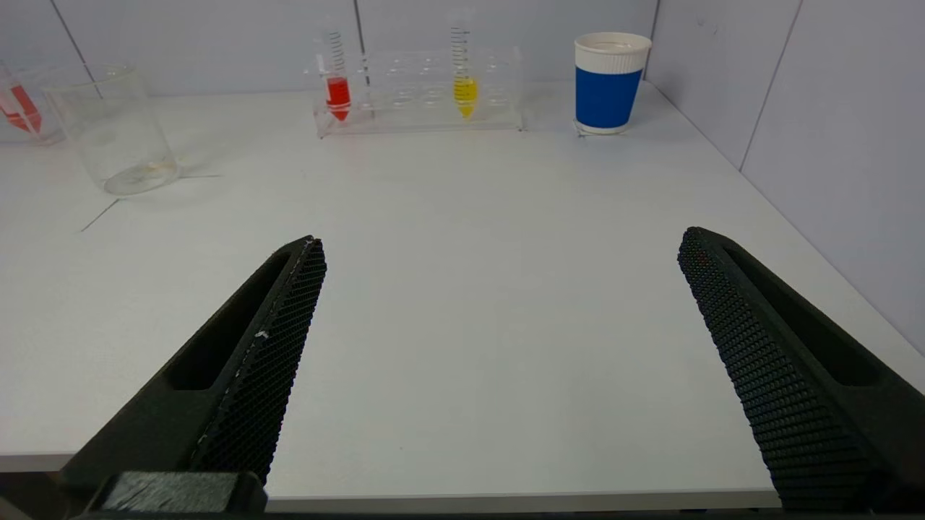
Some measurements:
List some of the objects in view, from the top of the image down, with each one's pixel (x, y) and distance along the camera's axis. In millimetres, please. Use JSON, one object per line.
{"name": "blue paper cup", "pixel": [610, 66], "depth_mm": 468}
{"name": "tube with yellow liquid", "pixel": [465, 90], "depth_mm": 519}
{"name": "clear test tube rack", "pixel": [405, 91], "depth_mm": 646}
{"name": "tube with red liquid", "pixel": [338, 97], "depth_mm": 531}
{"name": "clear plastic cup", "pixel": [103, 110], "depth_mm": 405}

